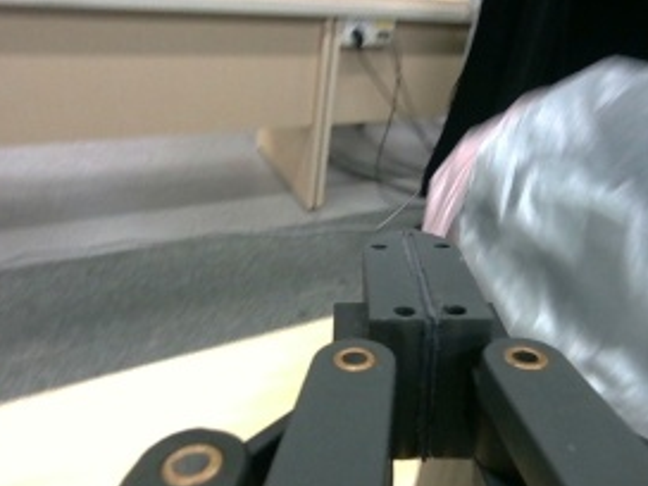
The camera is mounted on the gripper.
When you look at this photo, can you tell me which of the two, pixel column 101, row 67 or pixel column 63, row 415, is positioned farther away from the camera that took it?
pixel column 101, row 67
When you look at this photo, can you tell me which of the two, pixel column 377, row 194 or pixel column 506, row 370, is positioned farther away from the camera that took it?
pixel column 377, row 194
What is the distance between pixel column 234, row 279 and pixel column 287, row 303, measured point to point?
18 cm
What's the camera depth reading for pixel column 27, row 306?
136 cm
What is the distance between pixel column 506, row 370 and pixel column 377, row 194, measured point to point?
199 cm
